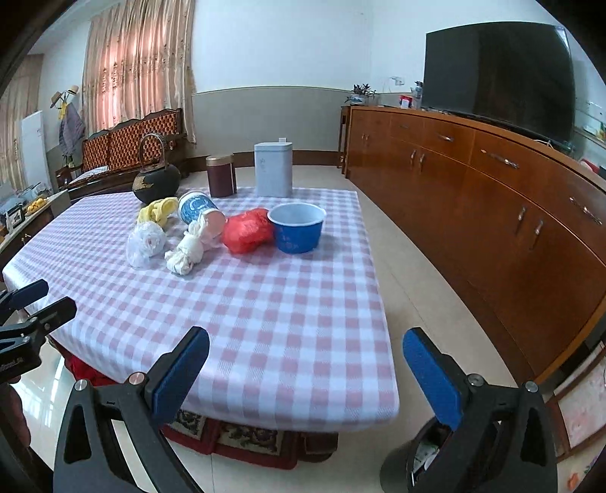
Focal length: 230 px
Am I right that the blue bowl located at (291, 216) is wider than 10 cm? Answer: no
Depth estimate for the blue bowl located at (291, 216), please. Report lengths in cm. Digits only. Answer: 36.5
